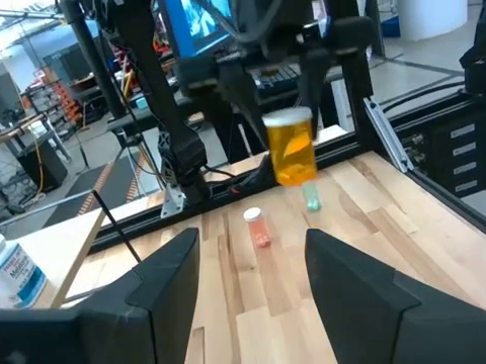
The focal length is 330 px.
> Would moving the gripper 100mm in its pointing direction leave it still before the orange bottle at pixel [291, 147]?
Yes.
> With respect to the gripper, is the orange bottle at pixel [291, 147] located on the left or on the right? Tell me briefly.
With the gripper as reference, the orange bottle at pixel [291, 147] sits to the right.
